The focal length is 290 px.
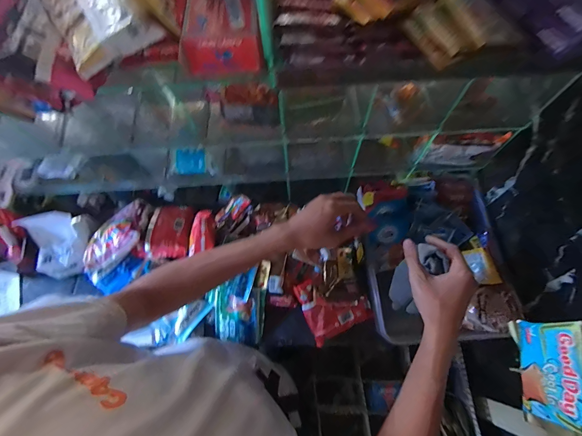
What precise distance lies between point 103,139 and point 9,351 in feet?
1.772

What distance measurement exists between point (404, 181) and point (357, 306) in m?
0.281

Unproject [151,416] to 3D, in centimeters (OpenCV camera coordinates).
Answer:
(-11.7, 16.6, 24.1)

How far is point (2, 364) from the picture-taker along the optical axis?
22.2cm

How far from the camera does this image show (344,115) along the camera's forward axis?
61.0cm

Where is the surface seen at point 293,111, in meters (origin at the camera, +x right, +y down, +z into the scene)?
(0.005, -0.225, 0.610)

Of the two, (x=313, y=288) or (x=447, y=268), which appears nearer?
(x=447, y=268)

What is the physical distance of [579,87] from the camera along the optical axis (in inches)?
16.66

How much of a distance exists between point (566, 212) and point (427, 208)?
0.215m

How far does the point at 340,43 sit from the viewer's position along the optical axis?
0.327 m

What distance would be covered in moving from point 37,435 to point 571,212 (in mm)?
665

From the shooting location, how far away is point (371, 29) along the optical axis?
12.75 inches

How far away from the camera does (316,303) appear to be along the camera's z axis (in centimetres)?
57.2

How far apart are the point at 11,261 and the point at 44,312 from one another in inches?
16.87

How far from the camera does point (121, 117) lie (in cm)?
64.0

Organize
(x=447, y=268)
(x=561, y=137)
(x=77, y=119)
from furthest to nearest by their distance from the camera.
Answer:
(x=77, y=119), (x=561, y=137), (x=447, y=268)

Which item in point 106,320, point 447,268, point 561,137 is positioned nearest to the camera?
point 106,320

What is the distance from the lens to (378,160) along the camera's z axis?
819mm

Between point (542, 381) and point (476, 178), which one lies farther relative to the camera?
point (476, 178)

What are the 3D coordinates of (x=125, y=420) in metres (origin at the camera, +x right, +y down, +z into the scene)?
(-0.129, 0.158, 0.226)

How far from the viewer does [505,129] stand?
0.483 meters

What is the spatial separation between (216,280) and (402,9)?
0.436 metres

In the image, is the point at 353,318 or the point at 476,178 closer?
the point at 353,318
